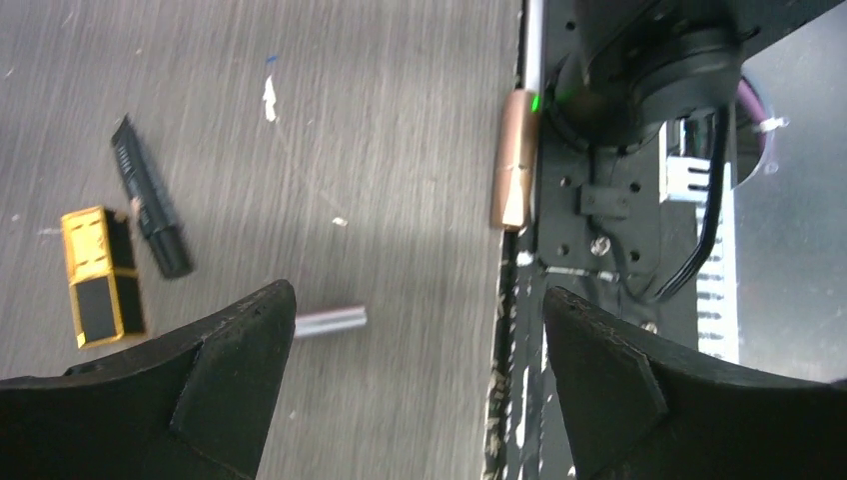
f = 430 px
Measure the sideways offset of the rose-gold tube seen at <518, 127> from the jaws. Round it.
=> Right by 0.06 m.
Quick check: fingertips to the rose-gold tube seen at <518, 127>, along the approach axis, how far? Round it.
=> 0.13 m.
